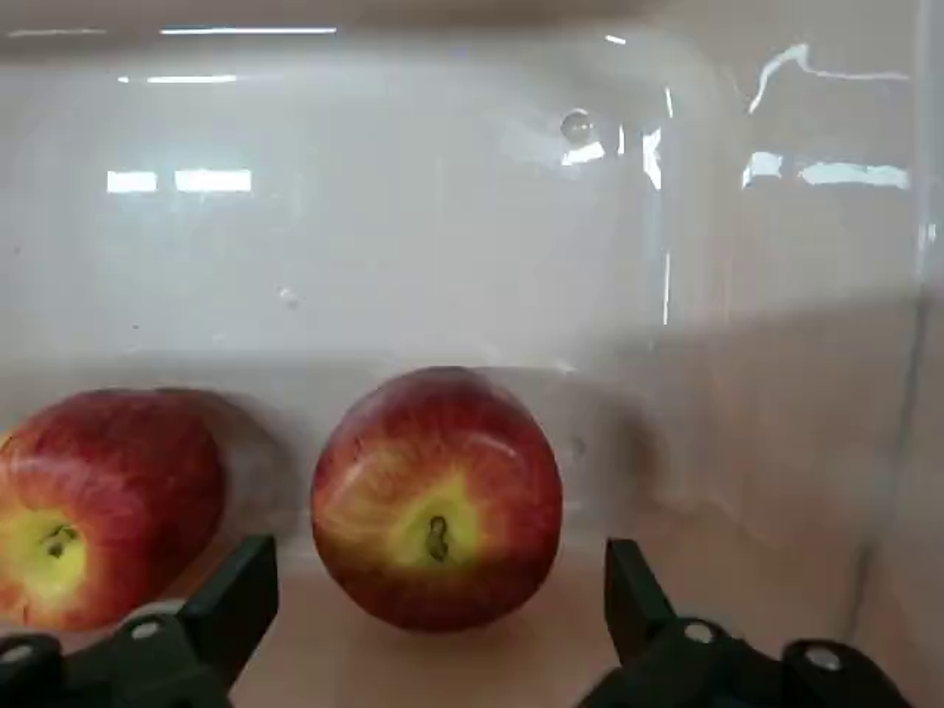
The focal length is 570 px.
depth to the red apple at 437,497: 14.8 cm
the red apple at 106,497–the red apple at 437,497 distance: 9.1 cm
